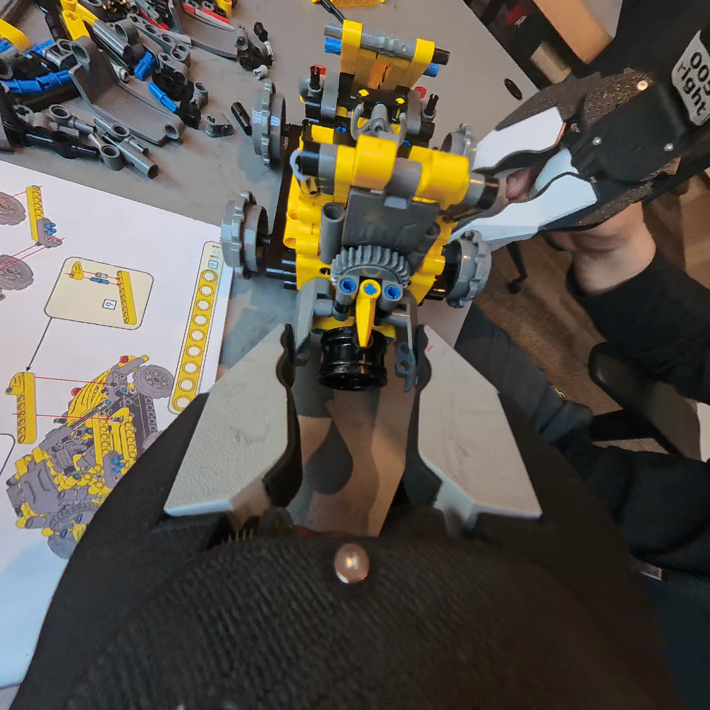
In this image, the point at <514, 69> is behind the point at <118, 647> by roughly 38.3 centimetres.
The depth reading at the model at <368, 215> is 9.6 centimetres.
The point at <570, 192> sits 19.7 centimetres from the camera.
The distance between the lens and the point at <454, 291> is 14.9 centimetres.
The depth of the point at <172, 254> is 14.7 centimetres.
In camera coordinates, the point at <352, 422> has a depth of 16.4 centimetres.
